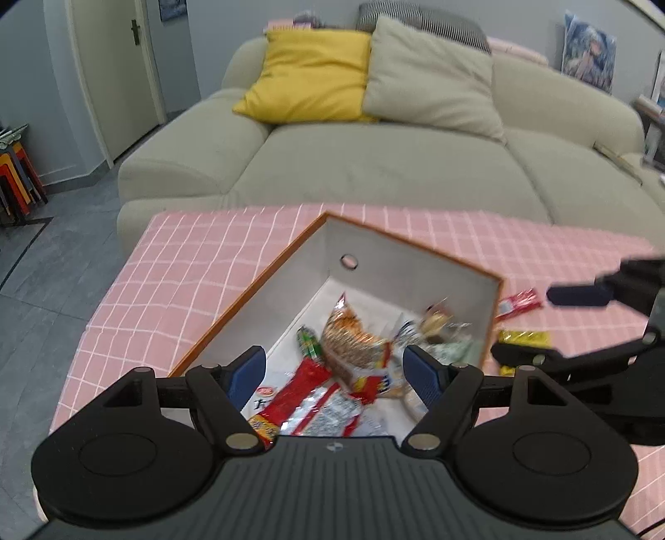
The distance from the camera to the red snack seen at (520, 301) is three hundred seventy-seven millimetres.
The distance from the camera to the red packet seen at (304, 399) is two hundred fifty-seven millimetres.
The distance from the camera to the beige sofa seen at (374, 166) is six hundred twenty-nine millimetres.
